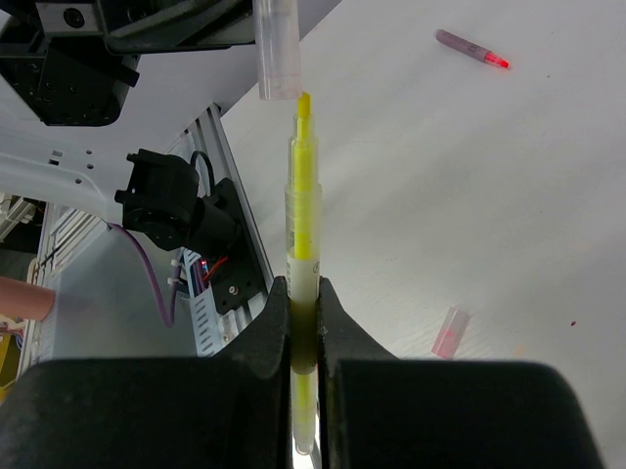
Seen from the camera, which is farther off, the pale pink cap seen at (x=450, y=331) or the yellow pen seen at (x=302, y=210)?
The pale pink cap.
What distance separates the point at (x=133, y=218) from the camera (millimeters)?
382 millimeters.
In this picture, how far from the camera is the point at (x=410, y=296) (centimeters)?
32.8 centimeters.
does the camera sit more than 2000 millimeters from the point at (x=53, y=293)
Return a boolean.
False
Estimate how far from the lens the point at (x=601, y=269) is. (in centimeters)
25.6 centimeters.
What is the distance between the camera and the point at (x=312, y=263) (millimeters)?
111 millimeters.
